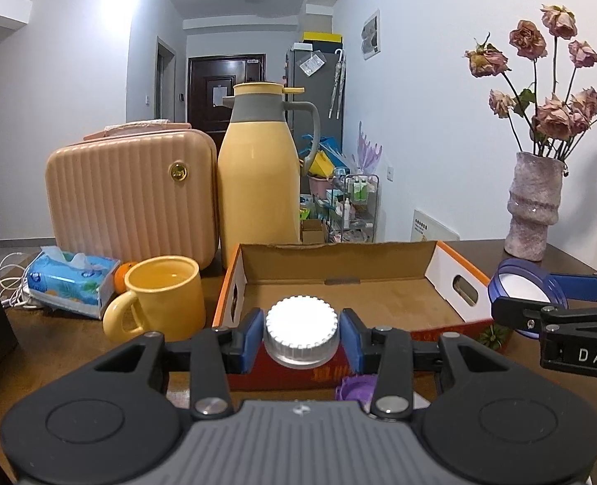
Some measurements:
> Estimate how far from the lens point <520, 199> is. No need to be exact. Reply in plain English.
It's 547 mm away.
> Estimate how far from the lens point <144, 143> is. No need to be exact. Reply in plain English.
It's 399 mm away.
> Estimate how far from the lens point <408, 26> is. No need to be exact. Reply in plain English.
It's 1371 mm away.
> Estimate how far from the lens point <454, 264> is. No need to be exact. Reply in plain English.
It's 420 mm away.
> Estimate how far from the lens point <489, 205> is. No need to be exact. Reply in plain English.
It's 988 mm away.
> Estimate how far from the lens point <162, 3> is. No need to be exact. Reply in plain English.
It's 2464 mm away.
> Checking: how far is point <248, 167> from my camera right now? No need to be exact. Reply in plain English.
447 mm from the camera.
